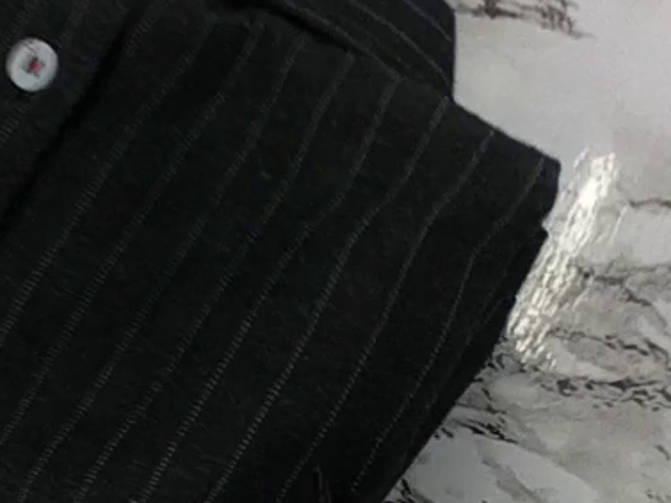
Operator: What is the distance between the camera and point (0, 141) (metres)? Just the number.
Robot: 0.114
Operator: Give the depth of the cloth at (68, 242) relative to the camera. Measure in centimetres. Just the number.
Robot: 11.9
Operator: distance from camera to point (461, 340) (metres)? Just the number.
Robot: 0.126
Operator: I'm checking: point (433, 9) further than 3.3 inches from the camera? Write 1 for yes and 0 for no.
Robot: 1
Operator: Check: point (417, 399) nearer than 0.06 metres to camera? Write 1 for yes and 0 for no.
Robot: 0
